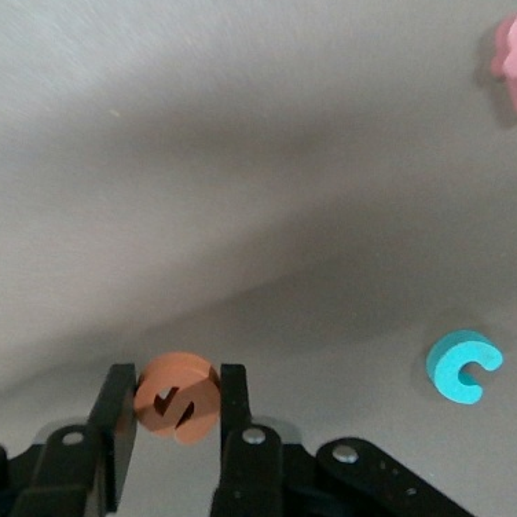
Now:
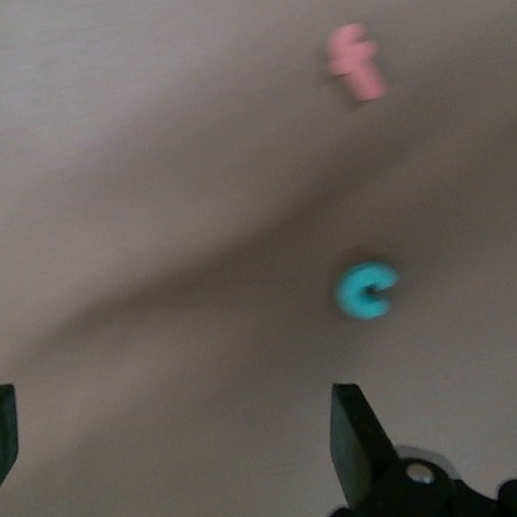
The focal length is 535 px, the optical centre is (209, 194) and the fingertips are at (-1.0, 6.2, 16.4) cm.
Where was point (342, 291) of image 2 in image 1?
[437, 365]
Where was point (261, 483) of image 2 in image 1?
out of view
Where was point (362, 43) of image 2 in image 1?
out of view
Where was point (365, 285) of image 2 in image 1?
[462, 362]
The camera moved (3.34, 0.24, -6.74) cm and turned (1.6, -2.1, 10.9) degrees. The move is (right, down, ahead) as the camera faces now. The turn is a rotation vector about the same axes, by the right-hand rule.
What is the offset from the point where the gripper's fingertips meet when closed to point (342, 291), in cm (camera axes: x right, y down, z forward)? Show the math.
In image 1: (437, 365)
Lens distortion: small
With the camera's turn undone = (437, 365) rotated by (-1.6, 2.1, -10.9) degrees = (493, 335)
Disparity in x = 493 - 342 = 151 px
Pixels from centre = 493 - 209 = 284 px
Depth = (focal length * move right - pixels from centre * move ahead) / disparity = (535 * 3.34 - 284 * (-6.74)) / 151 = (1786.9 - (-1914.16)) / 151 = 3701.06 / 151 = 24.5 cm
Right of the camera = (x - centre x) * depth / focal length = (342 - 209) * 24.5 / 535 = 6.1 cm
Down from the camera = (y - centre y) * depth / focal length = (291 - 194) * 24.5 / 535 = 4.4 cm
From the fingertips = (right, down, depth) - fingertips = (6.1, 4.4, 24.5) - (-1.0, 6.2, 16.4) = (7.1, -1.8, 8.1) cm
Between the fingers? no
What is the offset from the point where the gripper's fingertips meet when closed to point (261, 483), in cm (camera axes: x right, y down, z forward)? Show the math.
In image 1: out of view, so can't triangulate
Depth ~ 27.0 cm
Right of the camera = (x - centre x) * depth / focal length = (261 - 209) * 27.0 / 535 = 2.6 cm
Down from the camera = (y - centre y) * depth / focal length = (483 - 194) * 27.0 / 535 = 14.6 cm
From the fingertips = (right, down, depth) - fingertips = (2.6, 14.6, 27.0) - (-1.0, 6.2, 16.4) = (3.6, 8.4, 10.6) cm
Between the fingers? no
